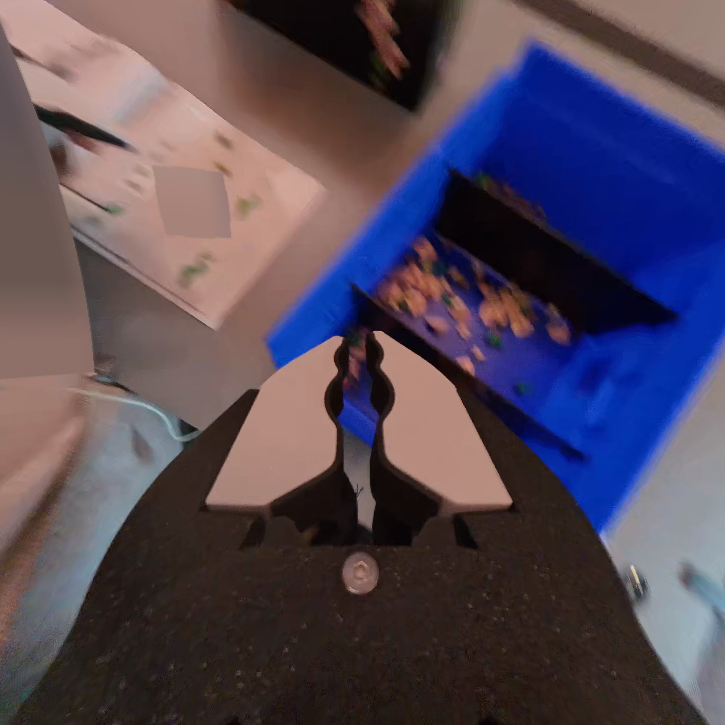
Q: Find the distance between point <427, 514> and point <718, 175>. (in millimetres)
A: 310
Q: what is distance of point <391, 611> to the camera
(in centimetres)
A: 4.5
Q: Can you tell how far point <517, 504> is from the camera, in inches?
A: 2.5
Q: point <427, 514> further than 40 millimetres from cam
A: yes
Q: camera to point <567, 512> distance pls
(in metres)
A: 0.062
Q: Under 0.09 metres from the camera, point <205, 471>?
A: yes
